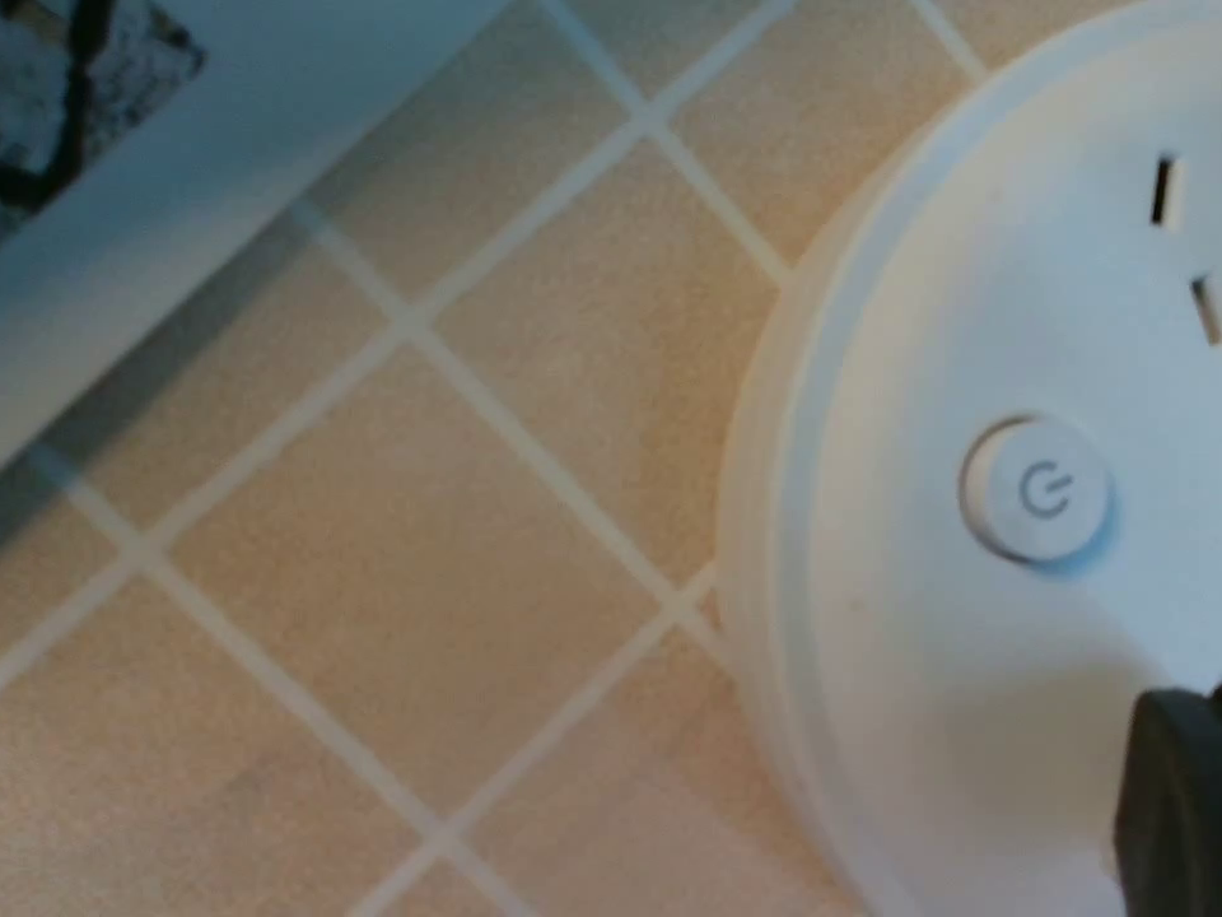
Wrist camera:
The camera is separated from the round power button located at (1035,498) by 4.8 in.
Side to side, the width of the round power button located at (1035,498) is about 0.6 in.
